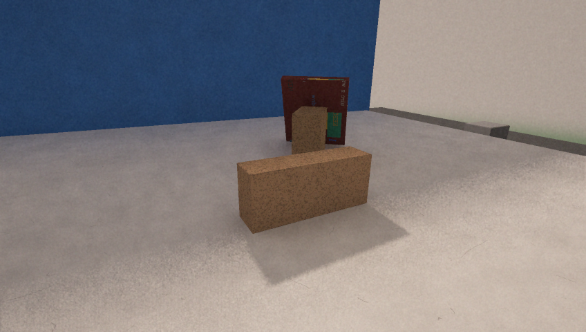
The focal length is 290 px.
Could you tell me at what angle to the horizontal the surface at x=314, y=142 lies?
Around 90 deg
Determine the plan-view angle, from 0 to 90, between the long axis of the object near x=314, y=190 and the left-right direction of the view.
Around 29 deg
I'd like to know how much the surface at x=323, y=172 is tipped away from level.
Around 90 deg
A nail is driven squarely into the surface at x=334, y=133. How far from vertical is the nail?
Around 69 deg
